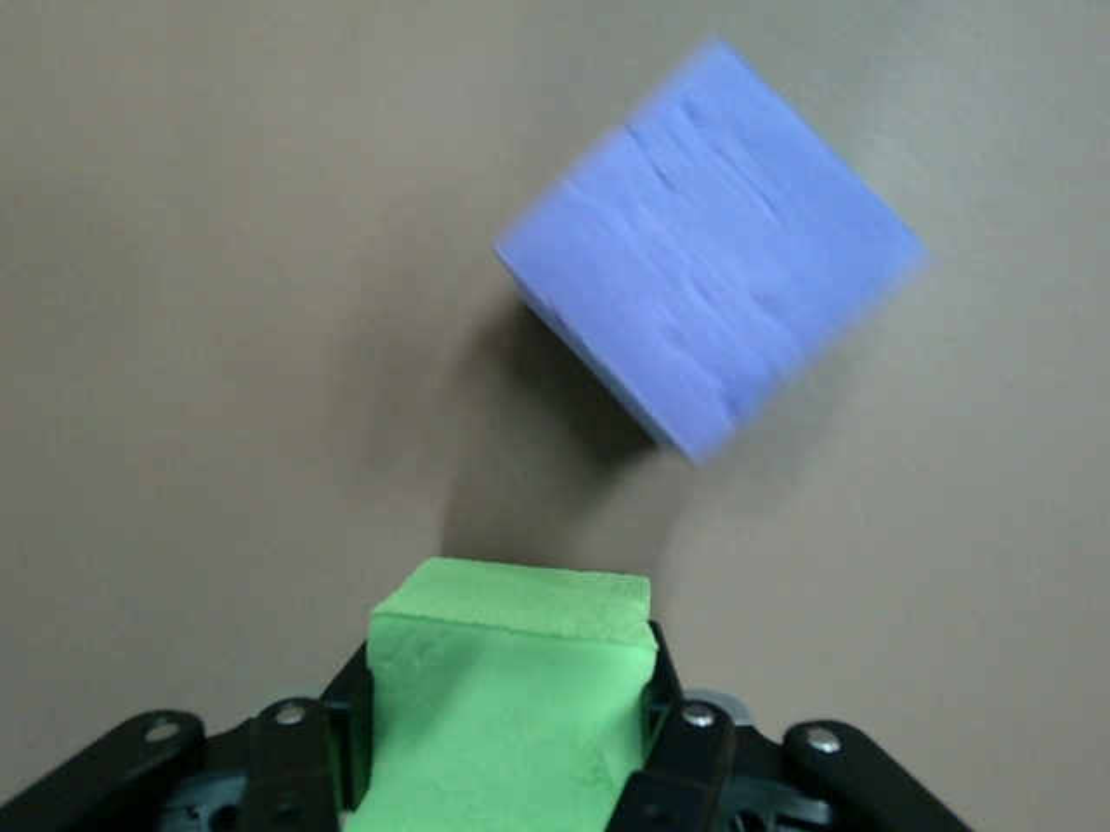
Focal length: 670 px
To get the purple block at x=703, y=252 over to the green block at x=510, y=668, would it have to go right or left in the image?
left
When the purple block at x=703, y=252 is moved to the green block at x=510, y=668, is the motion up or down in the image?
down
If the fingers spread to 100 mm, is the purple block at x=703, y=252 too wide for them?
nope
